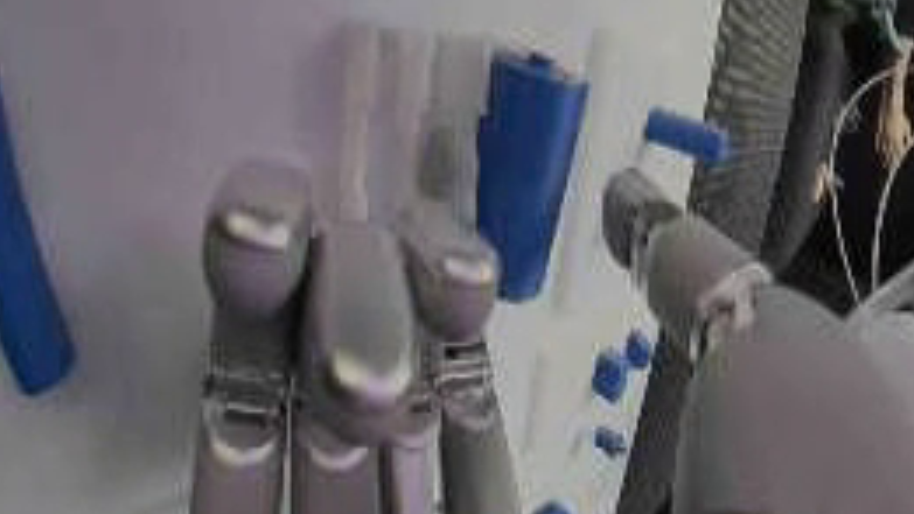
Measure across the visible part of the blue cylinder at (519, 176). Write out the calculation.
Physical size ≈ 2.8 cm
Endpoints: (481, 169), (570, 187)
Size in the image = √((570 - 481)² + (187 - 169)²) = 91 px
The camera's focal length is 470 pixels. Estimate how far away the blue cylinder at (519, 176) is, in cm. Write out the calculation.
Depth = focal length · physical size / size in the image = 470 · 2.8 / 91 = 14.5 cm
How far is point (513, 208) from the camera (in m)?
0.14
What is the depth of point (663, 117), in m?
0.23
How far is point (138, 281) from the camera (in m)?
0.09
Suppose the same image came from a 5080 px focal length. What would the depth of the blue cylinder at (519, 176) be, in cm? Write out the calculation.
Depth = focal length · physical size / size in the image = 5080 · 2.8 / 91 = 156.3 cm
